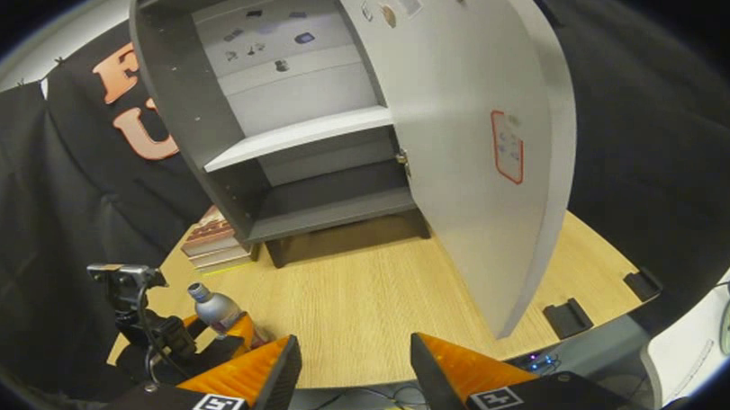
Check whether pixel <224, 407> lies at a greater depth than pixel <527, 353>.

no

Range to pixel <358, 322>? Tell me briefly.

Around 17.6 inches.

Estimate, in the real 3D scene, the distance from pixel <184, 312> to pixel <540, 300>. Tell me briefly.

Close to 31.7 inches.

